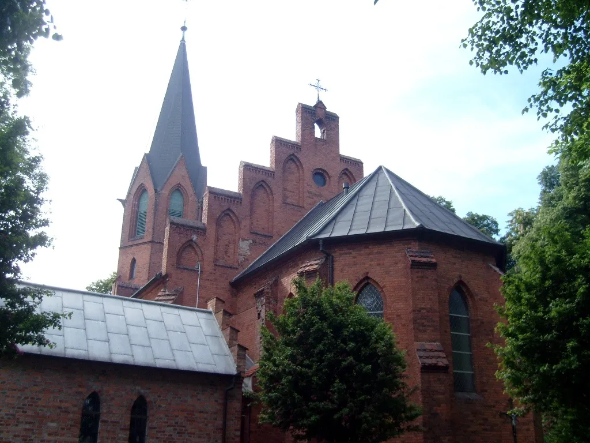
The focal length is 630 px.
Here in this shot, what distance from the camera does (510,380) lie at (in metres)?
15.2

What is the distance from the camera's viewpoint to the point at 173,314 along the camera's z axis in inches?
770

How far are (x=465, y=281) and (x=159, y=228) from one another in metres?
19.9

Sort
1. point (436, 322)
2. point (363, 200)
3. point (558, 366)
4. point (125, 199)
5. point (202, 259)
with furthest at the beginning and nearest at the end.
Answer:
point (125, 199)
point (202, 259)
point (363, 200)
point (436, 322)
point (558, 366)

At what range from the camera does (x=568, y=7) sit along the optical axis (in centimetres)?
1214

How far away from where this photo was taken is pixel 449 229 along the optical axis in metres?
19.3

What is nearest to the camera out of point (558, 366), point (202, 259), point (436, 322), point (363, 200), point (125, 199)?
point (558, 366)

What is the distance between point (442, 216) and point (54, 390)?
1272cm

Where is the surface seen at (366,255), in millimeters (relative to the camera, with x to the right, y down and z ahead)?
(2185, 1044, 19188)

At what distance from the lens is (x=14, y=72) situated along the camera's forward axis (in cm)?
1084

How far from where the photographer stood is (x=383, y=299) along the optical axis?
61.0 feet

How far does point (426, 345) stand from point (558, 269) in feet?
13.3

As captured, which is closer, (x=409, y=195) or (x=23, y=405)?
(x=23, y=405)

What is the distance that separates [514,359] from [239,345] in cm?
742

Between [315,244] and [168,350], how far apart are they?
564 cm

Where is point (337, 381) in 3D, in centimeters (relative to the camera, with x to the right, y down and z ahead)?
(92, 346, 1363)

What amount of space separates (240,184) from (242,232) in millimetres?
2222

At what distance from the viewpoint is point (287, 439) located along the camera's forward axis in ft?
59.9

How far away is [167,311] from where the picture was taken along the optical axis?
1959 cm

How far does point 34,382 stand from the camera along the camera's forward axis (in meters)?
15.1

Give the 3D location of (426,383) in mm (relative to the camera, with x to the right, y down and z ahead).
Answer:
(3370, 4136, 16125)

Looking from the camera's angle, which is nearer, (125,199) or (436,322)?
(436,322)

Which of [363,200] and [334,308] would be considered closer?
[334,308]
